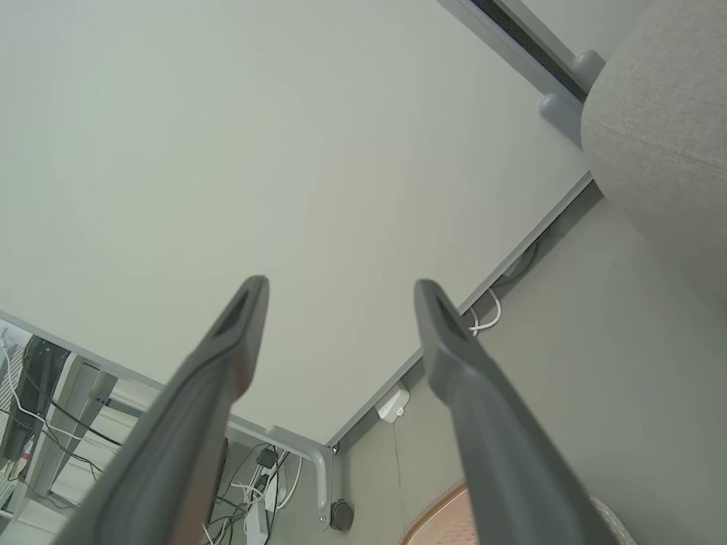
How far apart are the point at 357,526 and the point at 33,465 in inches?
39.35

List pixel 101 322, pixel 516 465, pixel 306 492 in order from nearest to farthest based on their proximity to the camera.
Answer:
pixel 516 465
pixel 101 322
pixel 306 492

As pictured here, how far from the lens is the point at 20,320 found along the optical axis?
29.83 inches

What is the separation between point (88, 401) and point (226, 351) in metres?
1.260

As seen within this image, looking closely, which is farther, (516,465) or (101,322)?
(101,322)

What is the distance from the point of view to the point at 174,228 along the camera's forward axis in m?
0.686

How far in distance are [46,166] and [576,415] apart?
975 mm

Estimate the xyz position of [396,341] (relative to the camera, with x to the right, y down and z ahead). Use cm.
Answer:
(7.2, 15.9, 85.5)

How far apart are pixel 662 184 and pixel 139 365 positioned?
3.201 feet

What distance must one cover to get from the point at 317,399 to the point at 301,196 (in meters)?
0.521

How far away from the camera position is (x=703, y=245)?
0.891ft

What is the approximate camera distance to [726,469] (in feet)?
1.311

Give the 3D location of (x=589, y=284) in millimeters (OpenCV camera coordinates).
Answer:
(399, 21, 672)

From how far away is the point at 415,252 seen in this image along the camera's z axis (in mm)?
748

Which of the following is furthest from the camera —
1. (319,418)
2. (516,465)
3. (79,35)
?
(319,418)

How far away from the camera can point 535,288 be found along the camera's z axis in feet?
2.537

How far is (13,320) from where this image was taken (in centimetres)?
75.7

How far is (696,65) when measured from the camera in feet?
0.823

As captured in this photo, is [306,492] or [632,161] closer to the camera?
[632,161]

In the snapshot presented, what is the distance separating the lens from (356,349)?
2.807ft

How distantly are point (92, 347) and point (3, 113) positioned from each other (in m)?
0.502

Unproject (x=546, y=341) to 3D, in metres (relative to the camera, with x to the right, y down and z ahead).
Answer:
(0.330, 0.126, 0.688)
